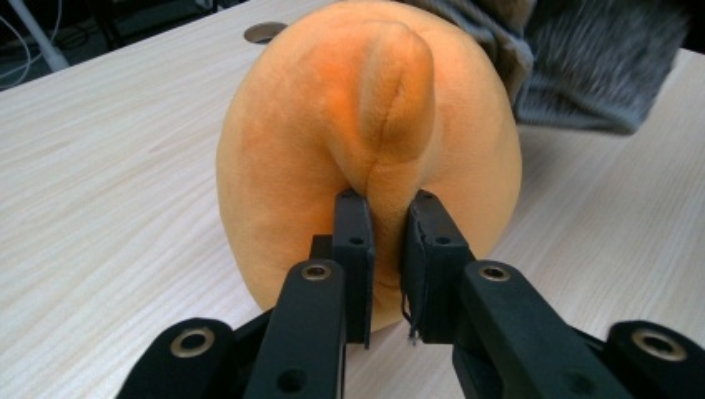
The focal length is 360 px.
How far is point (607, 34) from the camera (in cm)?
14.9
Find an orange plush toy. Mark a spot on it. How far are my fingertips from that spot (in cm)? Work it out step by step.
Where the fingertips would meet: at (383, 223), depth ≈ 11.4 cm
Orange plush toy: at (371, 112), depth ≈ 8.5 cm
Forward = object depth − fingertip depth = 8.5 − 11.4 = -2.9 cm
Right of the fingertips ≈ -0.5 cm
Down from the fingertips ≈ -2.8 cm
Distance = √(forward² + right² + down²) = √((-2.9)² + (-0.5)² + (-2.8)²) = 4.1 cm
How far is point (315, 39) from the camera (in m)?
0.092
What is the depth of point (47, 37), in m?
1.520
